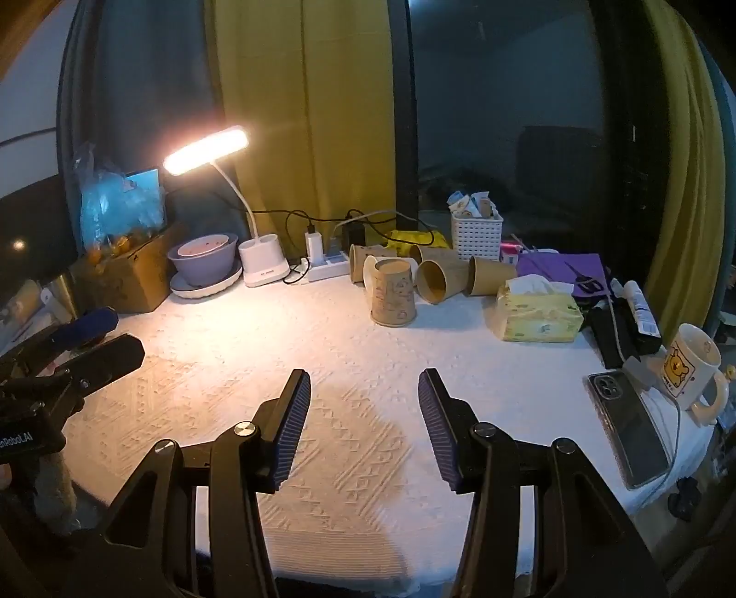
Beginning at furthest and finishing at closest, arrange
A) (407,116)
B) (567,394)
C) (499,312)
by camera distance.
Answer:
(407,116), (499,312), (567,394)

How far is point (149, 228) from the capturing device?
1.599 feet

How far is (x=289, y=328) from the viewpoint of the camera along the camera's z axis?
0.422m

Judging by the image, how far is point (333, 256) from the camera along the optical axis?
1.921 ft

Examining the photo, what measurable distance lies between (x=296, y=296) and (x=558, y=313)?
0.435m

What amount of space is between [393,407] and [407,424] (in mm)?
27

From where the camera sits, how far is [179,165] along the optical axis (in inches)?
14.25

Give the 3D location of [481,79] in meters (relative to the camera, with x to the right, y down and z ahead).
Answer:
(0.331, -0.632, 0.561)

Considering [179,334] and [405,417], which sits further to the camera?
[179,334]

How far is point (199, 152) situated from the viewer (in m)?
0.357

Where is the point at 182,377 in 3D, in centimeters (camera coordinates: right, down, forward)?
(-25.2, 10.4, 32.4)

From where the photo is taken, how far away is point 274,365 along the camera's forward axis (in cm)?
35.1

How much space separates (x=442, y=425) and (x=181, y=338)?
457 millimetres

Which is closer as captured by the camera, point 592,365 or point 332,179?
point 592,365

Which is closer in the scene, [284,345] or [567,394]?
[567,394]

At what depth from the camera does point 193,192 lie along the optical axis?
53.9 centimetres

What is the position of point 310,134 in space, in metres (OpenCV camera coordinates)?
(-0.111, -0.342, 0.494)

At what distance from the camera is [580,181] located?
2.345 feet

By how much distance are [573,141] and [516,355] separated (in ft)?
2.778

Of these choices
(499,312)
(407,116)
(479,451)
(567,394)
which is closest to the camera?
(479,451)

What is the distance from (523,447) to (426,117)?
2.583ft

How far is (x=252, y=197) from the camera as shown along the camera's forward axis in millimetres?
536

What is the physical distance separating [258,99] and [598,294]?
749mm
